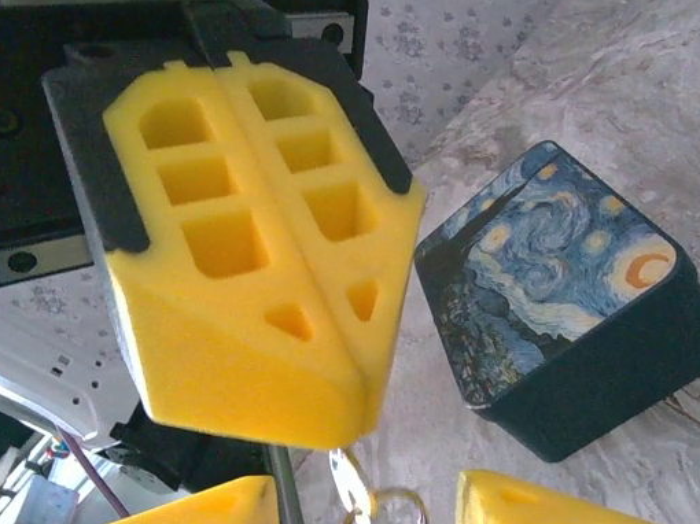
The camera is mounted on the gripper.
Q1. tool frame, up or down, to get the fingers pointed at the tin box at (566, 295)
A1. Down

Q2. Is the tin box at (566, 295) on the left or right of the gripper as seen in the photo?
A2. Right

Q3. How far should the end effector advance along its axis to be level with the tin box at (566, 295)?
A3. 179 mm

